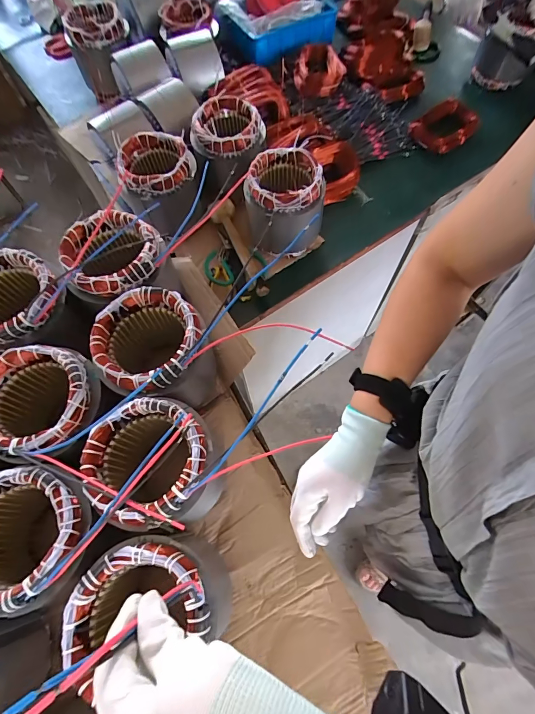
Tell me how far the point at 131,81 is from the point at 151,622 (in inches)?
45.62

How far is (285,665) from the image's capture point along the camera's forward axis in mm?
452

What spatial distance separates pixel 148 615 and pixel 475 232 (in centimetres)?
39.8

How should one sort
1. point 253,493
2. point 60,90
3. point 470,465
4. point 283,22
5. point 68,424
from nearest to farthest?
1. point 470,465
2. point 68,424
3. point 253,493
4. point 283,22
5. point 60,90

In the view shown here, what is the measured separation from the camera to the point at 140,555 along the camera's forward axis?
0.367 metres

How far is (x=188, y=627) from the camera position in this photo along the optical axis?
33.6cm

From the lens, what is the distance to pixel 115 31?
0.963 meters

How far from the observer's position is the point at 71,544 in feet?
1.260

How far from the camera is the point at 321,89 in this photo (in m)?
0.949

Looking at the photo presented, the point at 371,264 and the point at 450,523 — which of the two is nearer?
the point at 450,523

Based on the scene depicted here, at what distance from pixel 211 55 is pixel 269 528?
1030mm

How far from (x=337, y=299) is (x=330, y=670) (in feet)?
2.519

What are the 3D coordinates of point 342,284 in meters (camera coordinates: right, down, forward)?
(0.187, -0.178, 0.899)

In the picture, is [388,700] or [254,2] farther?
[254,2]

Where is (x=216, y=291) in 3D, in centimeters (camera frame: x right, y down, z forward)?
(-10.5, -13.3, 75.0)

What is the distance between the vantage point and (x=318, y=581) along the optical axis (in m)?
0.471

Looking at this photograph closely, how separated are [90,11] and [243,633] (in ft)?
4.916

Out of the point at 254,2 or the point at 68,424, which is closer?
the point at 68,424

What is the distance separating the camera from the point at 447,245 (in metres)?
0.353

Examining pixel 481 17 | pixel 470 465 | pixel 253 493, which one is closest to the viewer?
pixel 470 465

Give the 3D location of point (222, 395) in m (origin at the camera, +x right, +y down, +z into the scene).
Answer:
(-0.075, 0.065, 0.599)

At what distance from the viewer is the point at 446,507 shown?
311mm

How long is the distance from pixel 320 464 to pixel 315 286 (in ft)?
1.626
